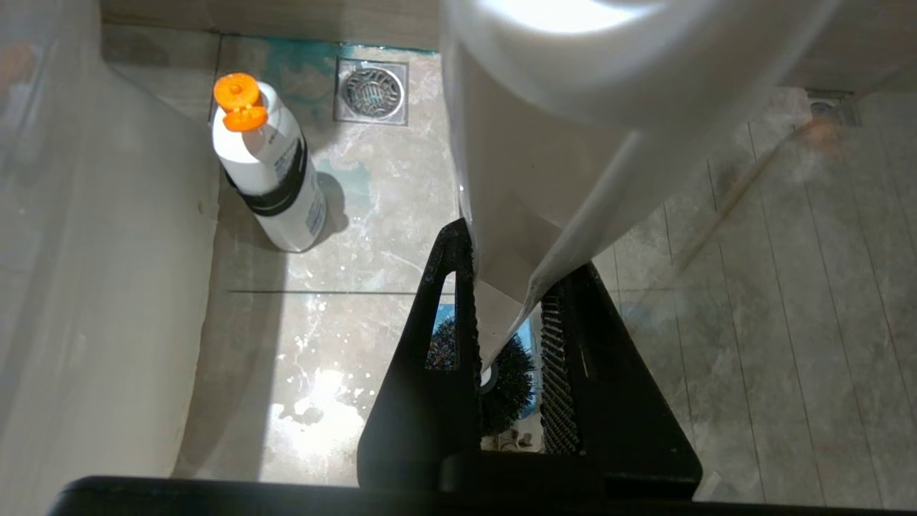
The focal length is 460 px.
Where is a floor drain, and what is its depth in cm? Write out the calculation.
Location: (370, 95)
Edge pixels: (336, 89), (407, 94)
Size in the image = √((407 − 336)² + (94 − 89)²) = 71 px
Physical size ≈ 9.8 cm
Depth = focal length × physical size / size in the image = 460 × 9.8 / 71 = 63.5 cm
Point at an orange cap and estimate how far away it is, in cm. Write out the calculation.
Location: (237, 94)
Edge pixels: (222, 108), (260, 95)
Size in the image = √((260 − 222)² + (108 − 95)²) = 40 px
Physical size ≈ 2.8 cm
Depth = focal length × physical size / size in the image = 460 × 2.8 / 40 = 32.2 cm
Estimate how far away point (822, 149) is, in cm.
71.4
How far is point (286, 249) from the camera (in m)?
0.567
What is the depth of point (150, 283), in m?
0.414
